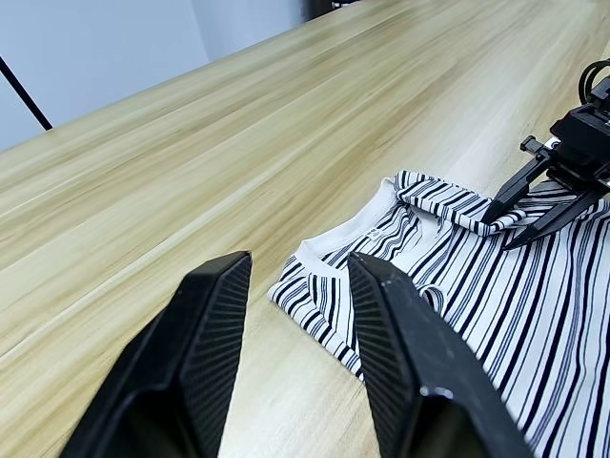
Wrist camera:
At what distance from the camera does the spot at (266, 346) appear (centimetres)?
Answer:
Roughly 23.4 cm from the viewpoint.
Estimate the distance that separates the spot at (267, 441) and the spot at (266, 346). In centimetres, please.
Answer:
approx 6.4 cm
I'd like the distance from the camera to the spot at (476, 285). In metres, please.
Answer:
Somewhere near 0.246 m.
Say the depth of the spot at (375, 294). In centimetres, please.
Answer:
6.8 cm, roughly.
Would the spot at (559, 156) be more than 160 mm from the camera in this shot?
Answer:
Yep.
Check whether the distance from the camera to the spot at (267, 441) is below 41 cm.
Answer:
Yep.
